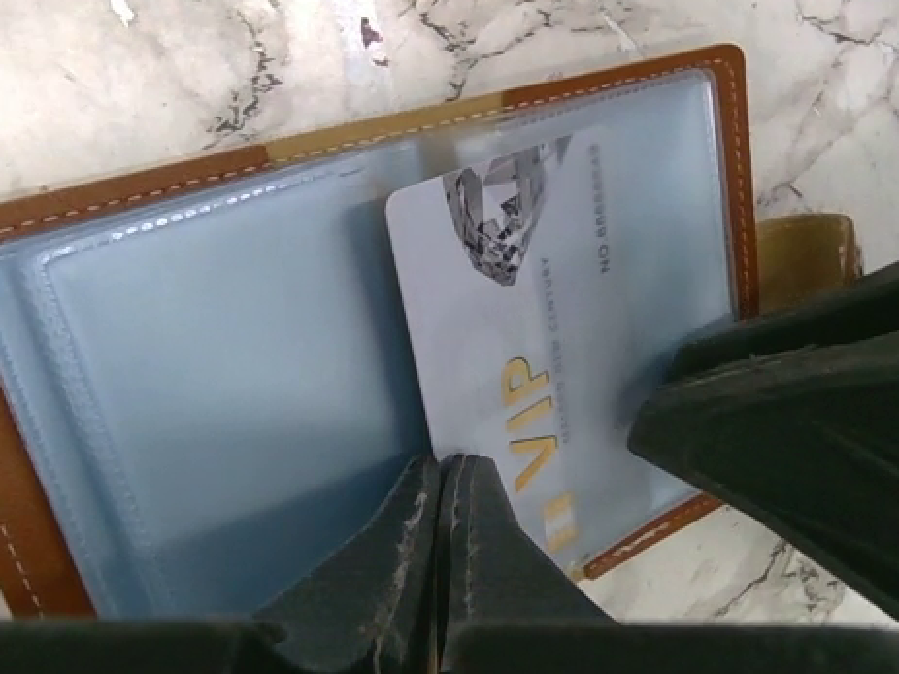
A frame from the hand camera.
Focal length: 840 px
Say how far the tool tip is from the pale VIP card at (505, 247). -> 4.1 centimeters
